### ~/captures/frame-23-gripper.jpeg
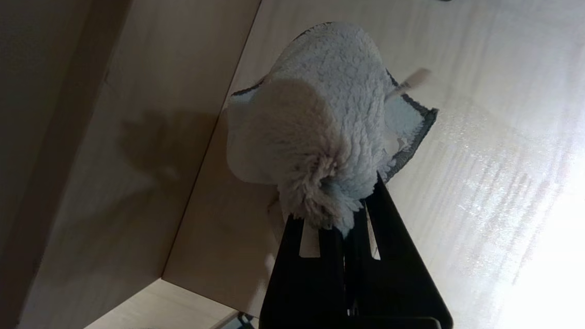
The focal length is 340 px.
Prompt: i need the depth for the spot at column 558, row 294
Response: 10.5 inches

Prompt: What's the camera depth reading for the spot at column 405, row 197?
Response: 11.0 inches

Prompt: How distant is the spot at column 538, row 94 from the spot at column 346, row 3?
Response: 7.1 inches

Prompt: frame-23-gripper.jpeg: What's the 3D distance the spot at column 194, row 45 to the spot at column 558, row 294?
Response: 13.5 inches

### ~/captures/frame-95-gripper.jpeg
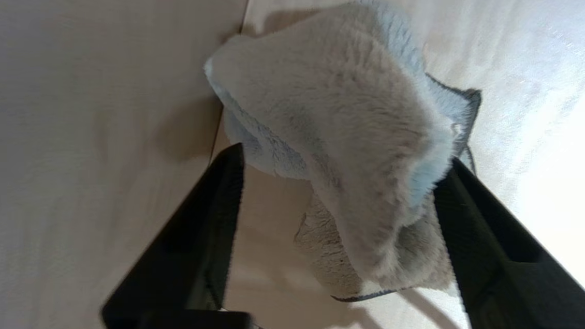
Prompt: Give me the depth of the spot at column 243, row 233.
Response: 8.4 inches

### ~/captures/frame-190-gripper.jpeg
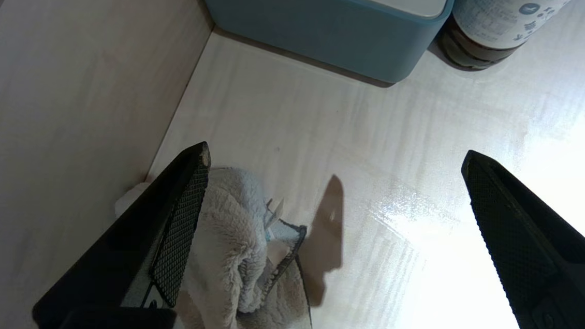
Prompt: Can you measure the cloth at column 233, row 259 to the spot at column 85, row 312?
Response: 3.4 inches

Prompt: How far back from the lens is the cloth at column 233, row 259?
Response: 5.8 inches

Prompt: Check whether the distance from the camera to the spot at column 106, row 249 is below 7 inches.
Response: Yes

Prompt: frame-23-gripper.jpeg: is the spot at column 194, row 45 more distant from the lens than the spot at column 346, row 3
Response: No

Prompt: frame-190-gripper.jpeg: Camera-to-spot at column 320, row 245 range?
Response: 9.6 inches

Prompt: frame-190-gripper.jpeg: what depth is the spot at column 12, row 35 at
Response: 5.0 inches

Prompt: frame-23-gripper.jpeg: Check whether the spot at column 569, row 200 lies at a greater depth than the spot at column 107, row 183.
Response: Yes

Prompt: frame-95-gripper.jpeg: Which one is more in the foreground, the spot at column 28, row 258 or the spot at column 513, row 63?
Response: The spot at column 28, row 258

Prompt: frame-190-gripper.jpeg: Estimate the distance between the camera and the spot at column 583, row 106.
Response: 10.3 inches

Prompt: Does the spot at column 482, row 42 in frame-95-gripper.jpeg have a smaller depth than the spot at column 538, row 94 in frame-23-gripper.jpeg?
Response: Yes

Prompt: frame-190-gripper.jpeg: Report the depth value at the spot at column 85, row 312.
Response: 2.5 inches

